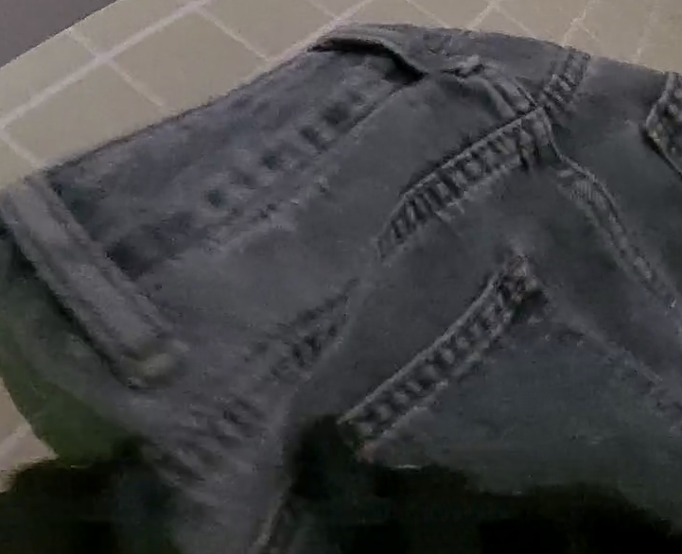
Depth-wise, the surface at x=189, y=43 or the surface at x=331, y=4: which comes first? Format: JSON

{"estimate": "surface at x=189, y=43"}

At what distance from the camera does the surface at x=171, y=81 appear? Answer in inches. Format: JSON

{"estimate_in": 8.9}

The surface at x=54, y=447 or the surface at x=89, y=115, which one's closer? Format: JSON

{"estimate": "surface at x=54, y=447"}

